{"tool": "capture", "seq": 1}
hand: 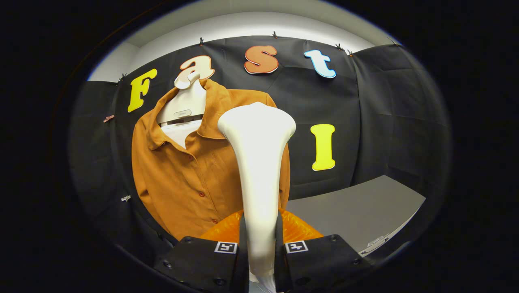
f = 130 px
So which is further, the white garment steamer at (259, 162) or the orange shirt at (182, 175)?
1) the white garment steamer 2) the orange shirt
2) the orange shirt
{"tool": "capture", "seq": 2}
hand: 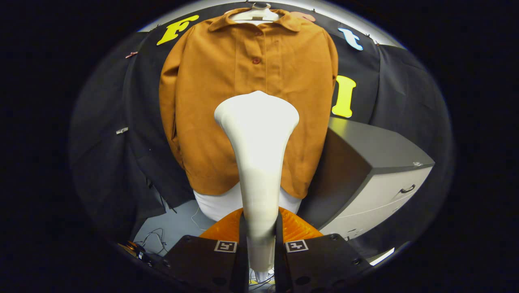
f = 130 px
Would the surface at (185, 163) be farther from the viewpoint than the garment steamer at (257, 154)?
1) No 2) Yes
2) Yes
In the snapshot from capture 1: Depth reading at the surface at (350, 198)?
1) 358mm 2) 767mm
1) 358mm
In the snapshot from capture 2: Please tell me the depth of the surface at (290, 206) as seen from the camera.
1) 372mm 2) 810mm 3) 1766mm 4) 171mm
1) 372mm
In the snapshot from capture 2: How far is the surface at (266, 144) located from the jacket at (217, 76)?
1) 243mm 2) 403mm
1) 243mm
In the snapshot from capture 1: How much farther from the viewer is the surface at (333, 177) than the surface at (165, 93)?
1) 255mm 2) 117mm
1) 255mm
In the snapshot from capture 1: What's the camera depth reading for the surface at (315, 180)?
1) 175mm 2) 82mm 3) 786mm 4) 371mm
3) 786mm
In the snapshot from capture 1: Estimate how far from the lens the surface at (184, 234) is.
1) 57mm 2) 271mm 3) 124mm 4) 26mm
2) 271mm
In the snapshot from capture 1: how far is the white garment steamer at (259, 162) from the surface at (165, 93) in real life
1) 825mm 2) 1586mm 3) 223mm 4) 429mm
1) 825mm
